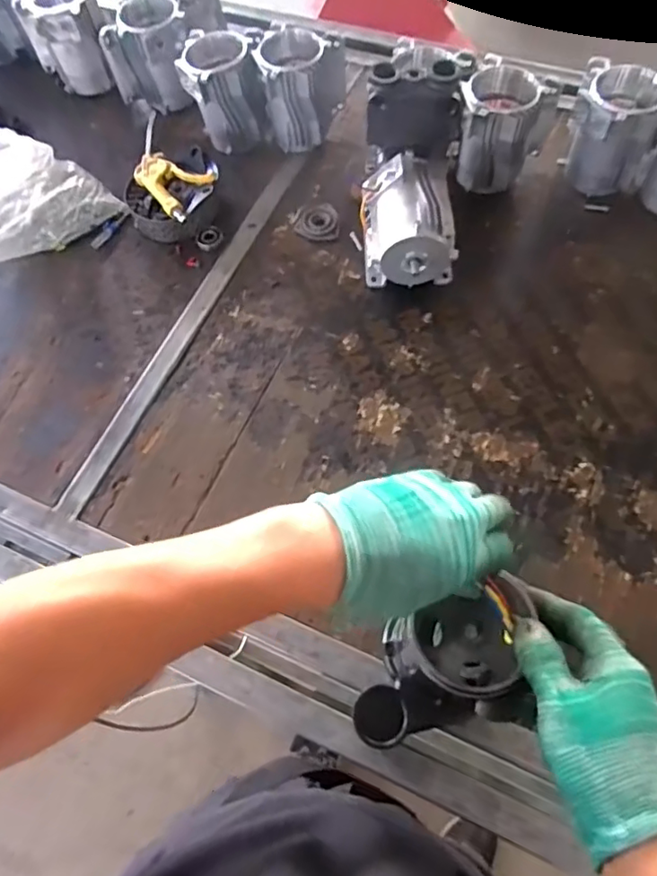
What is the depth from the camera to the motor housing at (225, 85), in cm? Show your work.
Edges: (205, 33), (242, 153)
Actual size across the view: about 20.2 cm
Size in the image = sqrt((242 - 205)^2 + (153 - 33)^2) = 126 px
Focal length: about 570 px
Distance from the camera = focal length * actual size / size in the image = 570 * 20.2 / 126 = 91.4 cm
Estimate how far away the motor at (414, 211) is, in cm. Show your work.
Edges: (408, 151), (408, 288)
Actual size across the view: about 18.6 cm
Size in the image = 288 - 151 = 137 px
Distance from the camera = focal length * actual size / size in the image = 570 * 18.6 / 137 = 77.4 cm
